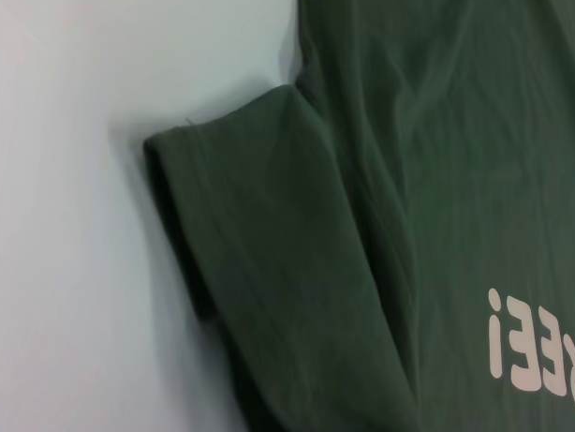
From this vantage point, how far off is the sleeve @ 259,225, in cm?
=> 20.2 cm
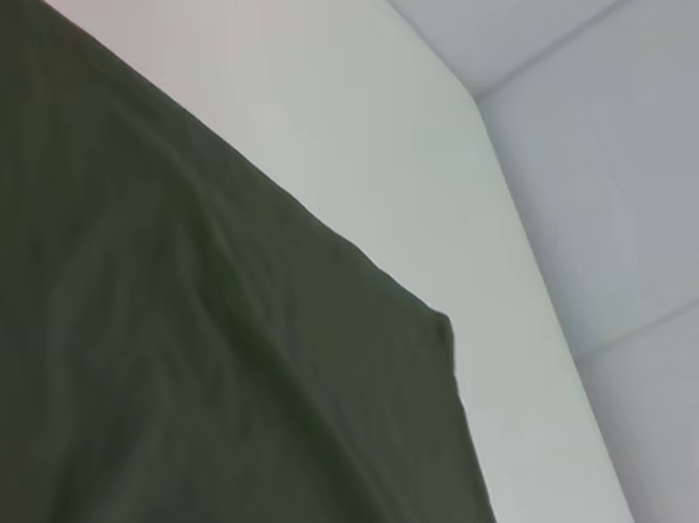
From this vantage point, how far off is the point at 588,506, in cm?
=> 79.5 cm
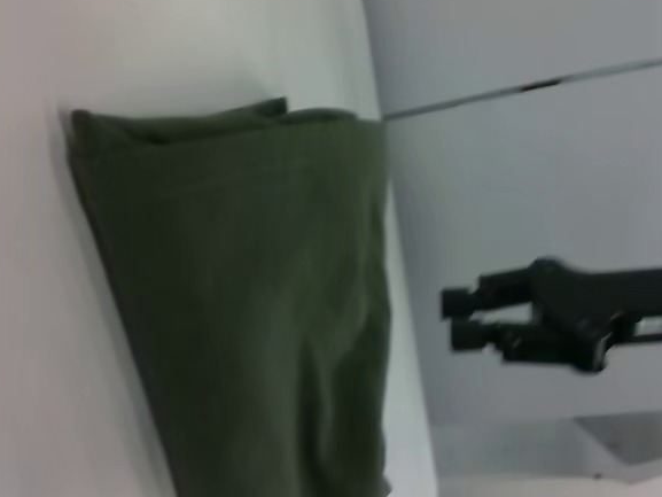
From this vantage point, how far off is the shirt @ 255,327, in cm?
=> 26.6 cm
